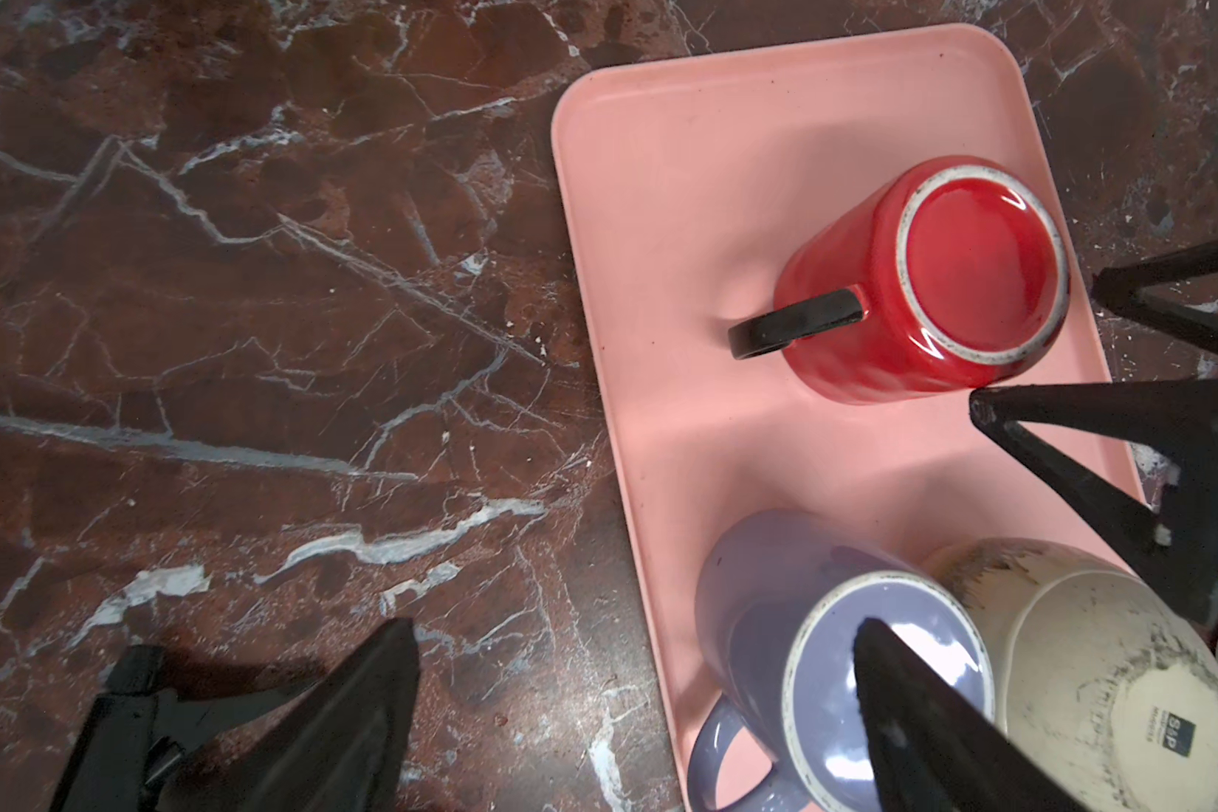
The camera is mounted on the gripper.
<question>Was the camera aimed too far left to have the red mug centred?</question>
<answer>Yes</answer>
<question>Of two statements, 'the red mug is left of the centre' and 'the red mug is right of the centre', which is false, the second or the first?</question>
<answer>The first</answer>
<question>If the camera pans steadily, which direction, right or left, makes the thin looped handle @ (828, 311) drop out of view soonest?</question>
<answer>Left</answer>
